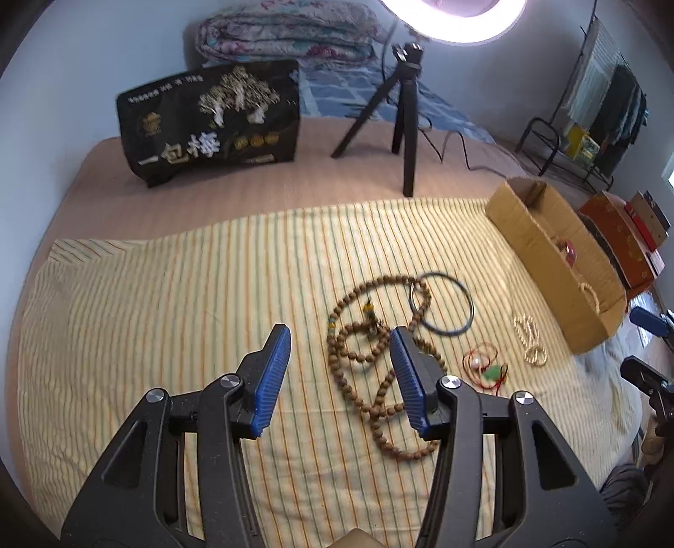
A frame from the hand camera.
How much distance separates the camera from the spot at (x=148, y=145)? Reply in plain English.
Looking through the camera, the spot at (x=148, y=145) is about 223 millimetres away.
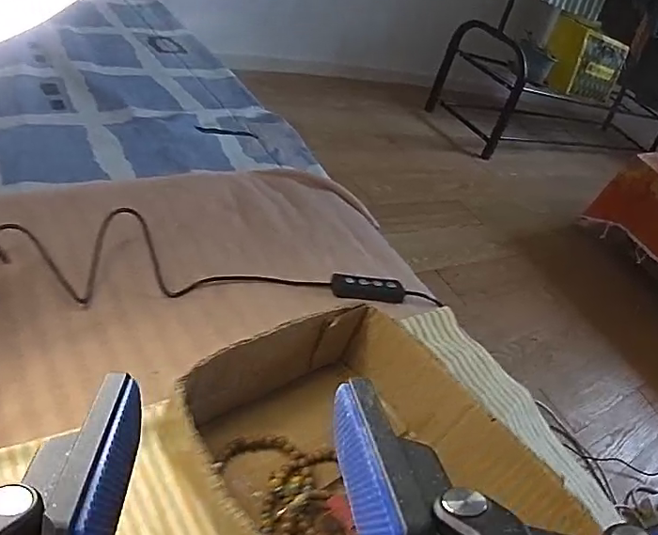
How much distance separates the camera from the spot at (x=454, y=503)? Reply in plain English.
Looking through the camera, the spot at (x=454, y=503) is about 81 millimetres away.
